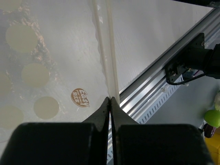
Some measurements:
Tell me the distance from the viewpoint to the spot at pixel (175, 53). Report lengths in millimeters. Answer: Estimated at 385 mm.
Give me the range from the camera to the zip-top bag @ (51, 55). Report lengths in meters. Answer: Estimated at 0.204 m.
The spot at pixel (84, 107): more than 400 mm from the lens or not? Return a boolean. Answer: false
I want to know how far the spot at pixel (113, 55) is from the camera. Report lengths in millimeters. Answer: Roughly 265 mm.
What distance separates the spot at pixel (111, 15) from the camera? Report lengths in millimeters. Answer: I'd say 239 mm.
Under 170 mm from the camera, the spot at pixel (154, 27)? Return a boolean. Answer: false
